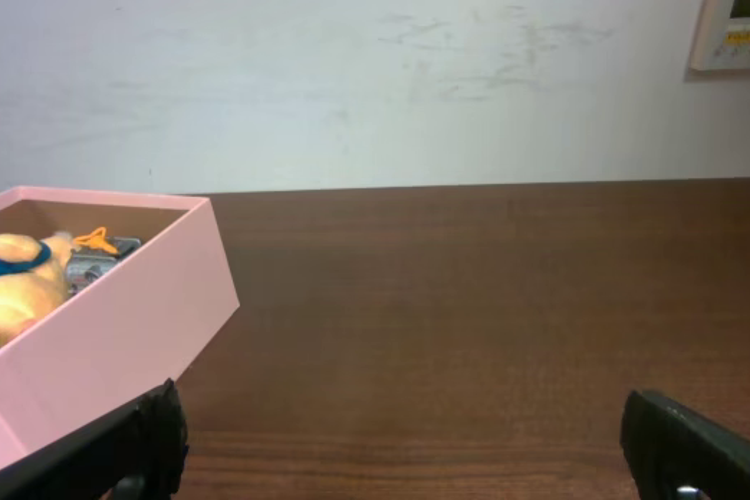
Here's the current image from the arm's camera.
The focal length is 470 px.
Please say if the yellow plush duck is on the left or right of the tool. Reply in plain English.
Left for the yellow plush duck.

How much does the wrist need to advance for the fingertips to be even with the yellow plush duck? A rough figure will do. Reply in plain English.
8 inches forward.

